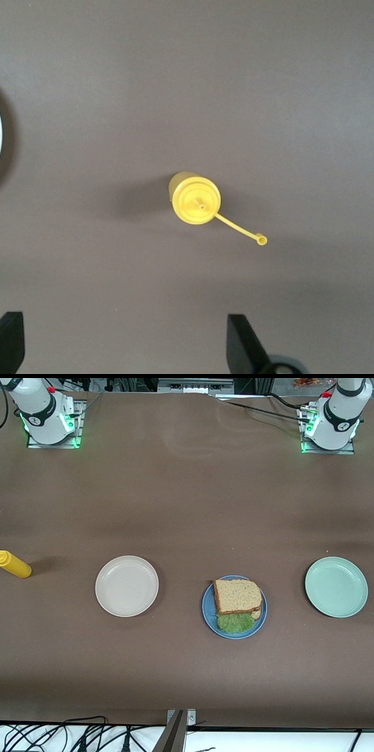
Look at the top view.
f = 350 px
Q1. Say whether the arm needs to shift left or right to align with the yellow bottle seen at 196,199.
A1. Right for the yellow bottle seen at 196,199.

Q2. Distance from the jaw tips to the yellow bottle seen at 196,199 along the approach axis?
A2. 171 millimetres in the pointing direction.

